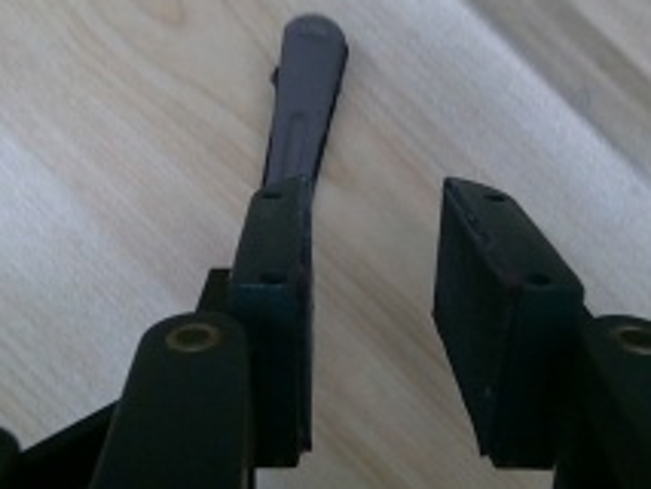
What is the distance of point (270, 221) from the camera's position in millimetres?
87

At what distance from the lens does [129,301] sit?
140mm

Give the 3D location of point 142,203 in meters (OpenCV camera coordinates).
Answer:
(-0.039, -0.009, 0.140)

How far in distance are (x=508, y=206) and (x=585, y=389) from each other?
0.098 feet

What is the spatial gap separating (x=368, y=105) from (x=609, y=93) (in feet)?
0.169

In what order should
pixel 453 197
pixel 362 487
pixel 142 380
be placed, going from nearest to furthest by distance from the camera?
pixel 142 380 < pixel 453 197 < pixel 362 487

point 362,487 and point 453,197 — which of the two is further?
point 362,487

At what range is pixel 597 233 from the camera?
0.140 metres

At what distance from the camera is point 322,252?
140 millimetres

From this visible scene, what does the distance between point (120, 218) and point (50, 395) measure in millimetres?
40

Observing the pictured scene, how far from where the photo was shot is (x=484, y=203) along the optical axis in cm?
9.3

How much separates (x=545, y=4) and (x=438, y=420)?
0.091 metres

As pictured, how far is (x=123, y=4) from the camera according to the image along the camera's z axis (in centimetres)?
14.1

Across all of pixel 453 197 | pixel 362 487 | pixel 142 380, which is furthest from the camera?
pixel 362 487

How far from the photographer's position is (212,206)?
5.53 inches

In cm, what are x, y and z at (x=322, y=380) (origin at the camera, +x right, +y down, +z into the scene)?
(-0.1, 2.8, 13.9)

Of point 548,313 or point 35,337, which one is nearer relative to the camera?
point 548,313

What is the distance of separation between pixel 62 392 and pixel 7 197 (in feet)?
0.141

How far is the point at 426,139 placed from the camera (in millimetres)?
140

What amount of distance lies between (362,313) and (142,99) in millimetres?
65

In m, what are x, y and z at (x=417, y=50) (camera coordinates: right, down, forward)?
(0.020, -0.042, 0.140)

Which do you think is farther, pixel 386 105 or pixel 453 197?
pixel 386 105

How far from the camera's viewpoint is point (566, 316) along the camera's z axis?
74 millimetres
